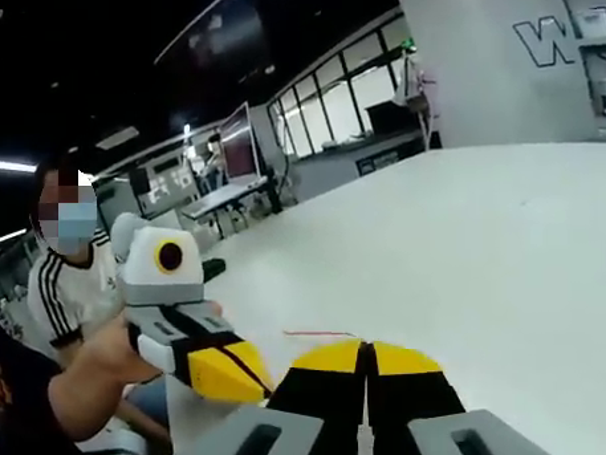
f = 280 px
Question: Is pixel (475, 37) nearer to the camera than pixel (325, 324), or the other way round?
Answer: Pixel (325, 324) is nearer.

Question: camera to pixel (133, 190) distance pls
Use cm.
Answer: 317.4cm or so.

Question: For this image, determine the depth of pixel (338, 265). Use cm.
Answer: It's about 44.5cm away.

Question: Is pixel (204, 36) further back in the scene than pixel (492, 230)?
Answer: yes

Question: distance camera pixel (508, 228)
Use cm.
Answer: Estimated at 33.6cm.

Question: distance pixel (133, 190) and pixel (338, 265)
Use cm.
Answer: The distance is about 361.6cm.

